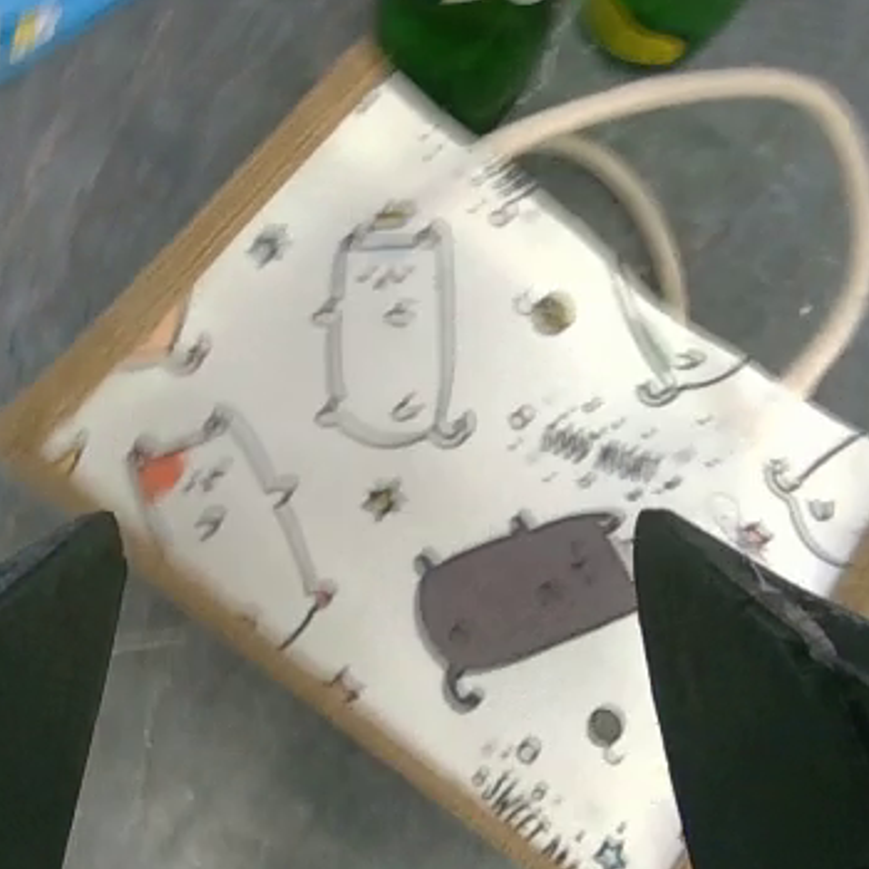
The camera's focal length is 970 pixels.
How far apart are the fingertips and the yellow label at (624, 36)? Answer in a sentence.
The fingertips are 13.0 inches from the yellow label at (624, 36).
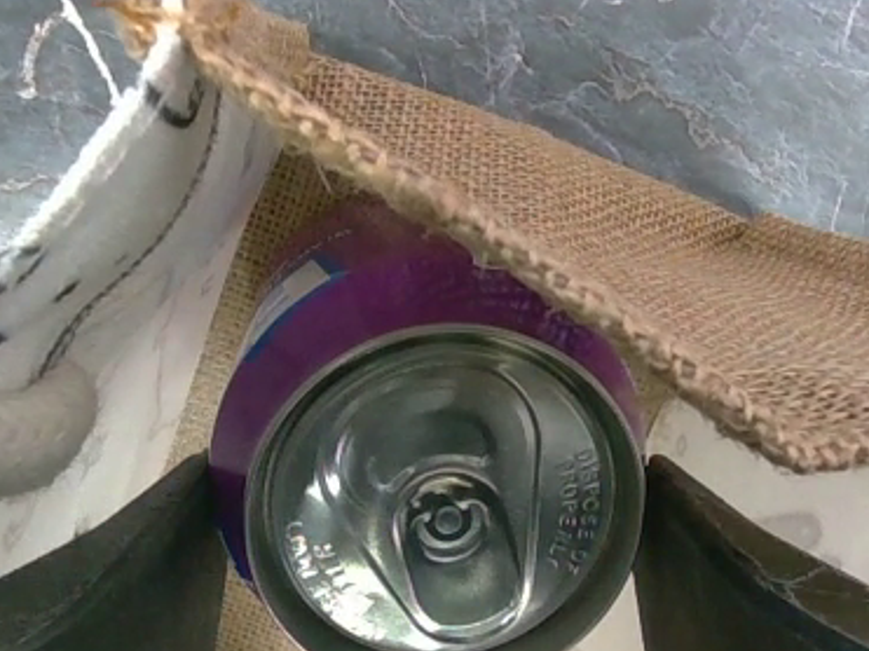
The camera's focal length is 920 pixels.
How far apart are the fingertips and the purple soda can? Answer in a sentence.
The fingertips are 1.2 inches from the purple soda can.
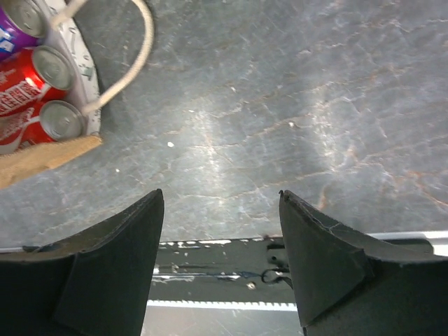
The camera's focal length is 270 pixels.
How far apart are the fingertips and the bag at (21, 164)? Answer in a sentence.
The fingertips are 10.2 inches from the bag.
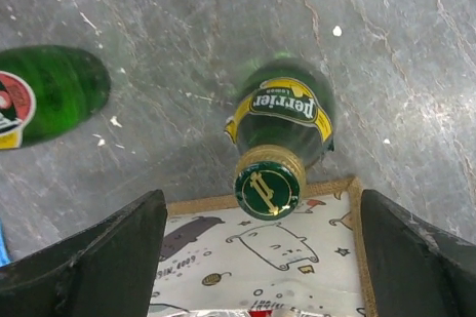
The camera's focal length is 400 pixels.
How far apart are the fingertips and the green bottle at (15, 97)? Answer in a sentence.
The fingertips are 6.9 inches from the green bottle at (15, 97).
